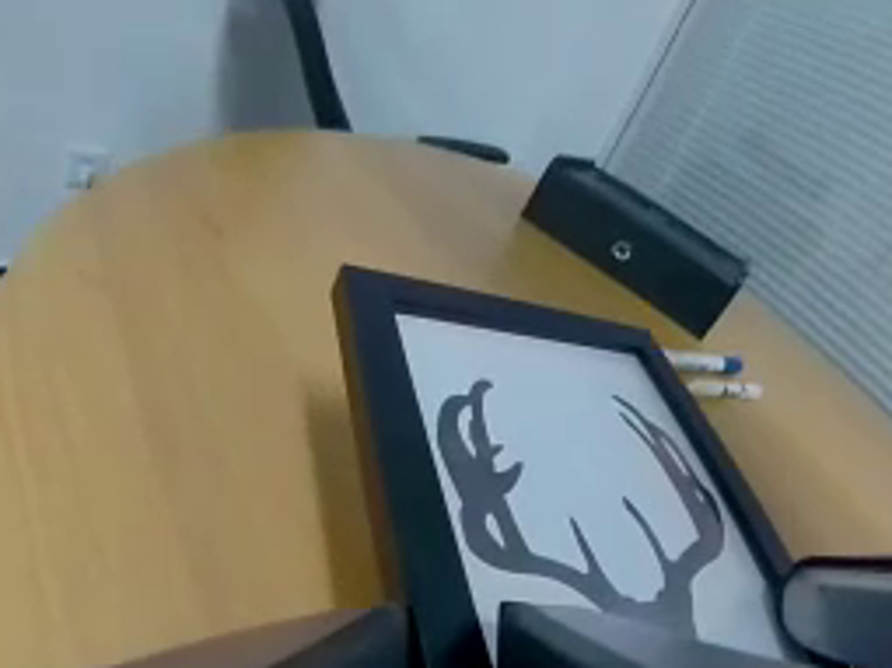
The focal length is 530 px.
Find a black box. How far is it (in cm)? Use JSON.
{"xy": [638, 243], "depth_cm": 56.1}
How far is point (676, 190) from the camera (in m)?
1.171
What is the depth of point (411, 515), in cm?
11.9
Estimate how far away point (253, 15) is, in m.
1.036
